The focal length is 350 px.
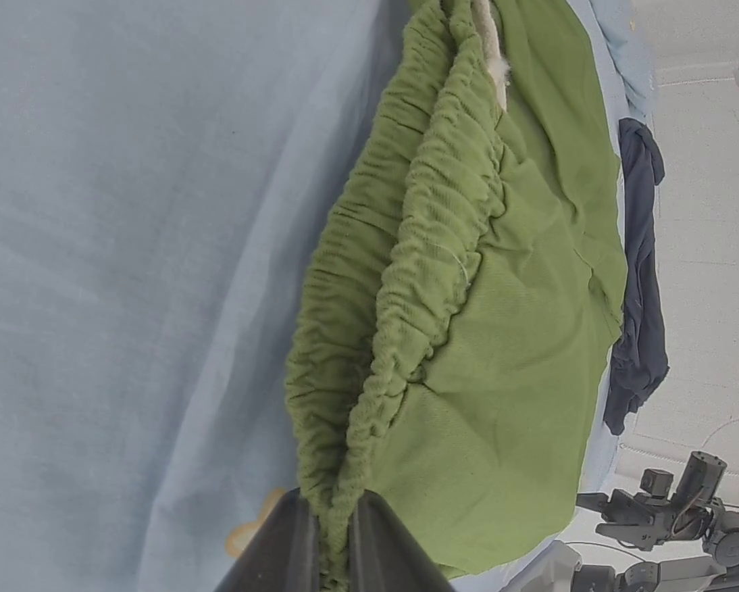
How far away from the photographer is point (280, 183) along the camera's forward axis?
9.0 cm

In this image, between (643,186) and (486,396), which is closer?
(486,396)

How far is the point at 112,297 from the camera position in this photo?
0.206ft

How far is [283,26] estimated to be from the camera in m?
0.09

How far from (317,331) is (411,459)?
4.9 centimetres

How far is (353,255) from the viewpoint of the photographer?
0.282 feet

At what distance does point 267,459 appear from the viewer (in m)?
0.09

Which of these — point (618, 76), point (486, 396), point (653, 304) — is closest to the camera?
point (486, 396)

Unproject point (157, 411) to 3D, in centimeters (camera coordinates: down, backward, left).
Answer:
(2.7, -7.0, 4.9)

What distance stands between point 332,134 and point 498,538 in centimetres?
18.6

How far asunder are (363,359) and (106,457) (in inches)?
2.62

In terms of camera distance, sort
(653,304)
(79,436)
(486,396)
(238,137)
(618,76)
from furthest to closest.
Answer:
(618,76), (653,304), (486,396), (238,137), (79,436)

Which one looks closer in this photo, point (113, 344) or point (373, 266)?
point (113, 344)

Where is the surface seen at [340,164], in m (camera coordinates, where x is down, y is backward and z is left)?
(-0.040, -0.104, 0.009)

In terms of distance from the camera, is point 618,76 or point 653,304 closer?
point 653,304

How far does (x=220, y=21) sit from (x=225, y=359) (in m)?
0.09

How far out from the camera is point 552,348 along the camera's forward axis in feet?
0.39

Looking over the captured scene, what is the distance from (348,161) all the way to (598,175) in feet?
0.61

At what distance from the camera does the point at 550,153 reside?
17.0 cm

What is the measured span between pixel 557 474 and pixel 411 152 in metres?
0.16

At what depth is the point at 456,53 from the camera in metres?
0.10

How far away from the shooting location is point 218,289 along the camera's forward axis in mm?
80

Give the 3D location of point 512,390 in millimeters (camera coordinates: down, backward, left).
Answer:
(32, -114, -49)
